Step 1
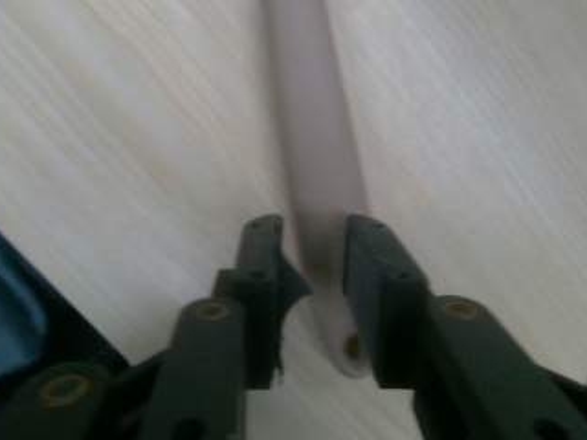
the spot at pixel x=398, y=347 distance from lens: 7.6 centimeters
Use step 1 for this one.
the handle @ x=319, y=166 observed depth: 12.4 centimeters
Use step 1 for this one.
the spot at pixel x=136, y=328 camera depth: 14.1 centimeters
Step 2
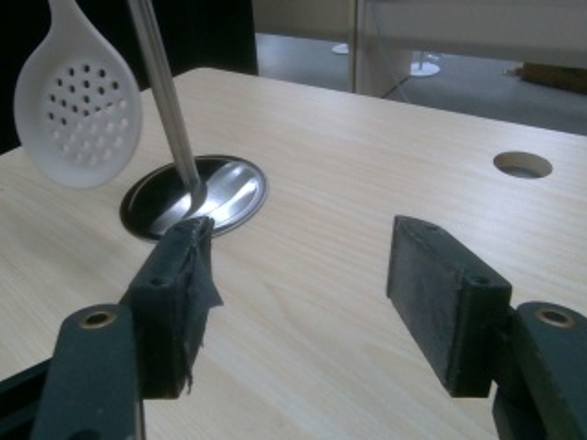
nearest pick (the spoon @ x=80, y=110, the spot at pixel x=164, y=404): The spot at pixel x=164, y=404
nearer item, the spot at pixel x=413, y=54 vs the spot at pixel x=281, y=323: The spot at pixel x=281, y=323
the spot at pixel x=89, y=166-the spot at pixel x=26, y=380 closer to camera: The spot at pixel x=26, y=380
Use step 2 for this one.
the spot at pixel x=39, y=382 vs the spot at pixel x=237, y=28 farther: The spot at pixel x=237, y=28
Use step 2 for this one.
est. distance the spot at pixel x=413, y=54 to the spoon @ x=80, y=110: 229.5 centimeters
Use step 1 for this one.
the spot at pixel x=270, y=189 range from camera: 13.2 centimeters
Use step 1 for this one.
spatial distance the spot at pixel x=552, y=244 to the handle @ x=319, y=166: 8.5 centimeters
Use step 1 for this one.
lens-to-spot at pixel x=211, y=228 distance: 13.3 centimeters
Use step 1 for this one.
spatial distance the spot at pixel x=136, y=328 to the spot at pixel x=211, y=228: 4.8 centimeters
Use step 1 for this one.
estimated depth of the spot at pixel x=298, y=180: 12.6 centimeters
